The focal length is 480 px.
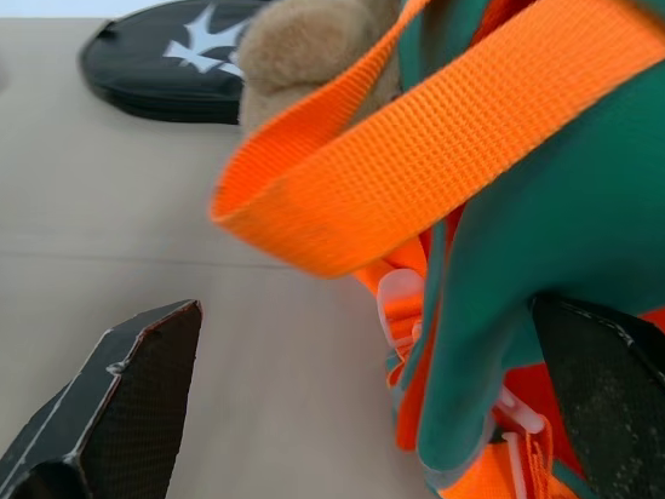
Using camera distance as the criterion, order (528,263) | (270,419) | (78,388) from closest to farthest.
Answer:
(78,388)
(528,263)
(270,419)

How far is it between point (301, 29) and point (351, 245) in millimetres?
110

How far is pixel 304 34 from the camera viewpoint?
161 mm

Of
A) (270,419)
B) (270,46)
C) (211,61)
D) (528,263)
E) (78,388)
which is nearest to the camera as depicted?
(78,388)

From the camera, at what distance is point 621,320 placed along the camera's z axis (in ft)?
0.253

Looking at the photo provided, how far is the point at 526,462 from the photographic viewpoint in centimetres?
17.3

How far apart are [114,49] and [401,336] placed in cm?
42.9

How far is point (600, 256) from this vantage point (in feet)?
0.275

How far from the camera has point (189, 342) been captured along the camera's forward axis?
0.092 meters

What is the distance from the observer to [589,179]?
7.8 cm

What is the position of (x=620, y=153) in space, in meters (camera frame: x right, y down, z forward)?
(0.044, -0.015, 0.074)

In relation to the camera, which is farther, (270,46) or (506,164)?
(270,46)

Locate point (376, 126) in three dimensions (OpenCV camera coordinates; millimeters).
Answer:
(6, -18, 71)

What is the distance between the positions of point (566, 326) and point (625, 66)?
4.4cm

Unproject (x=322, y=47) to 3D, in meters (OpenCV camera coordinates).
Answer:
(-0.003, -0.067, 0.161)

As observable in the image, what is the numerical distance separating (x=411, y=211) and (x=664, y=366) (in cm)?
4.2

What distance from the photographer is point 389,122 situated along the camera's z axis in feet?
0.231

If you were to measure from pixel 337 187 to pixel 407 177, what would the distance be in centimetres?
1.1

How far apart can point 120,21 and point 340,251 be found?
57.3 cm

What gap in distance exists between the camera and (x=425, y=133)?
0.232 ft

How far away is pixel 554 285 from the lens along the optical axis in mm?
92

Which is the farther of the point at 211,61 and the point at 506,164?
the point at 211,61
